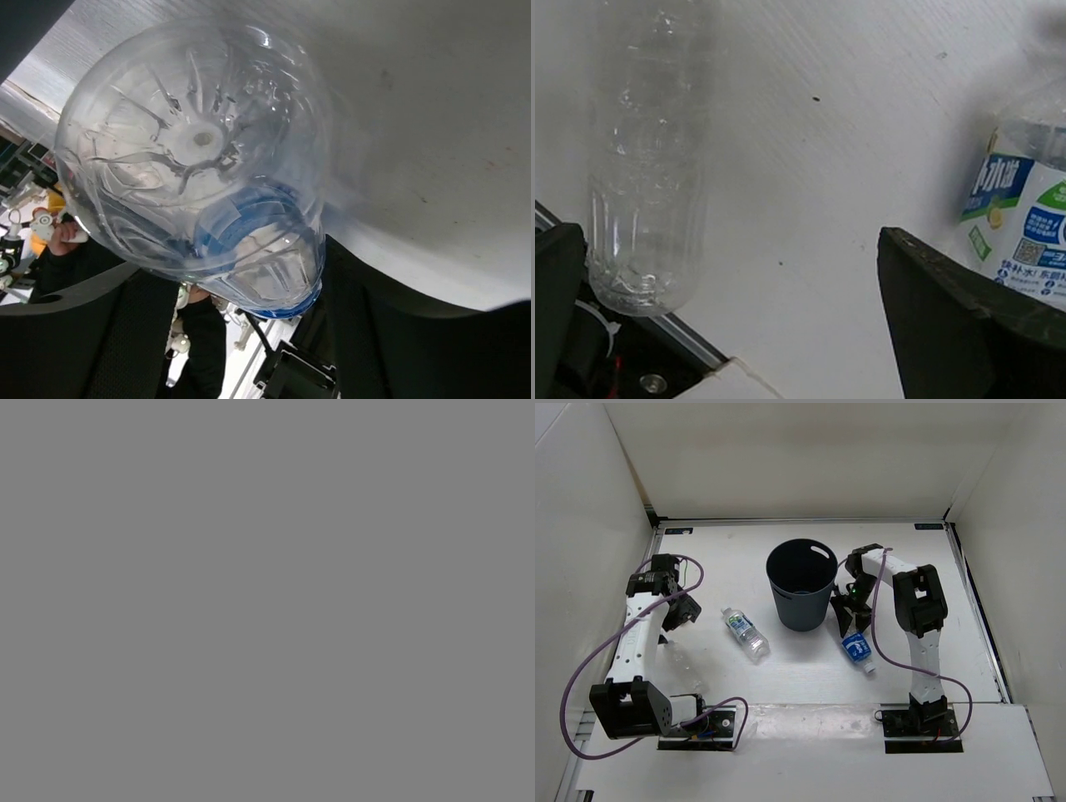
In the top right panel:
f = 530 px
how far forward must the claw go to be level with the white-and-green label near <1062, 206>
Report lengths in centimeters.
Answer: roughly 5.7 centimetres
Sideways adjustment for the white-and-green label near <1062, 206>? Report lengths in centimeters.
Answer: 14.5 centimetres to the right
